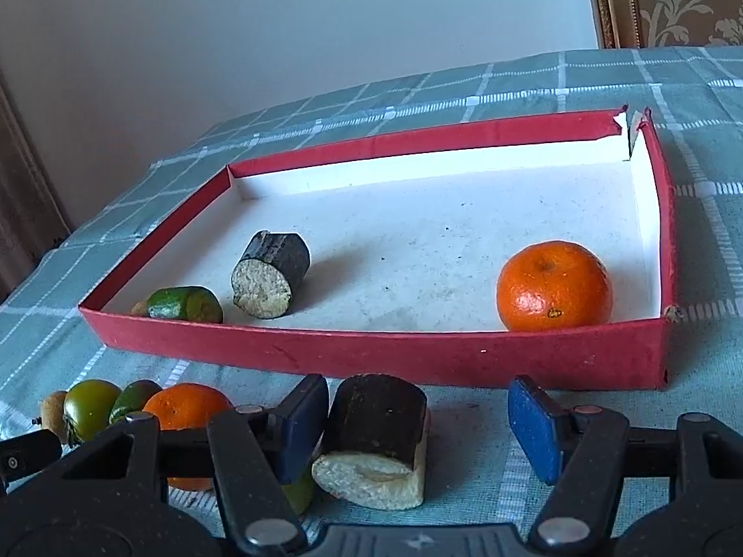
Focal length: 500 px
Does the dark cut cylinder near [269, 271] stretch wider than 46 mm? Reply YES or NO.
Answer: NO.
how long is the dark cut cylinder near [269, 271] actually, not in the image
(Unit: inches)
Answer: Maybe 1.9 in.
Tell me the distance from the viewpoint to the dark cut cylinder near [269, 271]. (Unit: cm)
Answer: It's roughly 24.3 cm from the lens.
